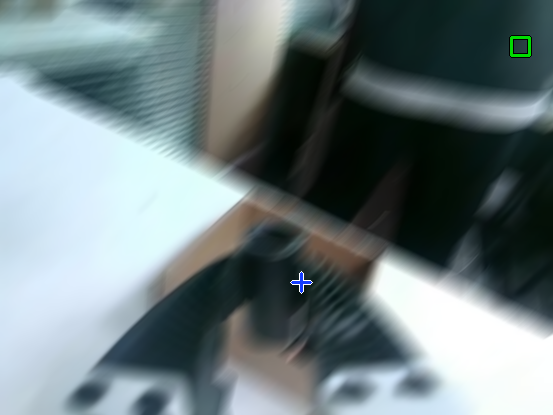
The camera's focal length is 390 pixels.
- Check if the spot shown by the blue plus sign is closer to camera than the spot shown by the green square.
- yes
